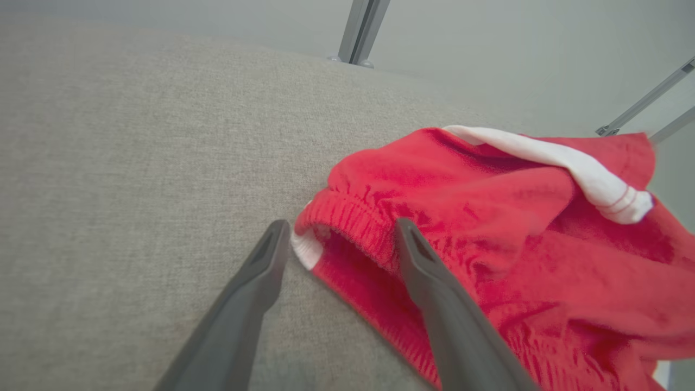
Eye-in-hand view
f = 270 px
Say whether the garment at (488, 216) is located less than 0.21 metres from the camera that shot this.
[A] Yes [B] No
[A] Yes

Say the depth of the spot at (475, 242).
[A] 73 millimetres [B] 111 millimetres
[B] 111 millimetres

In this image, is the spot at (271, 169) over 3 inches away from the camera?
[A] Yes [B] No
[A] Yes

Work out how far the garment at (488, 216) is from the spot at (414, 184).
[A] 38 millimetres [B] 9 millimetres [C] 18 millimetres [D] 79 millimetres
[A] 38 millimetres

